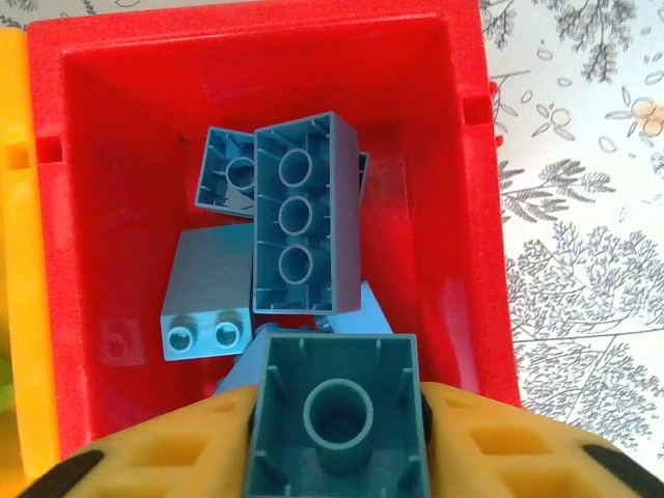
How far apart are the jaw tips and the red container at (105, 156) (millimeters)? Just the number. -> 97
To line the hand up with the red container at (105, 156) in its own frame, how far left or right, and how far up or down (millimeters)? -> left: 69; up: 46
